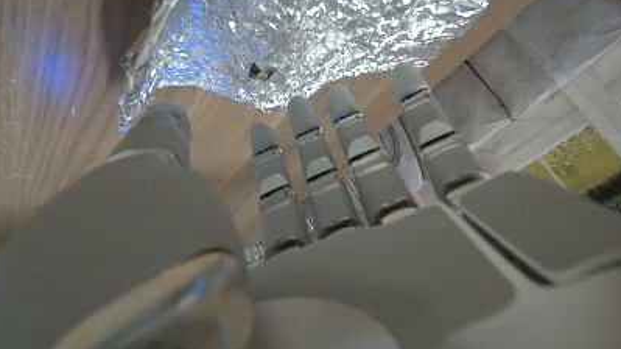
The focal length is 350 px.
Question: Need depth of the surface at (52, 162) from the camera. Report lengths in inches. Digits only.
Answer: 11.0

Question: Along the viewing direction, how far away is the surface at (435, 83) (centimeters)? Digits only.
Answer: 61.4

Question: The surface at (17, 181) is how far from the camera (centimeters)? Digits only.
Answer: 27.8

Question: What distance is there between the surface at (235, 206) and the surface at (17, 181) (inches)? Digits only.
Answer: 14.6

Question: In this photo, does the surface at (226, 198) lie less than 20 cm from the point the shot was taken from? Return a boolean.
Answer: False

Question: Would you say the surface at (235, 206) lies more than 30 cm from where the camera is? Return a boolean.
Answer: True

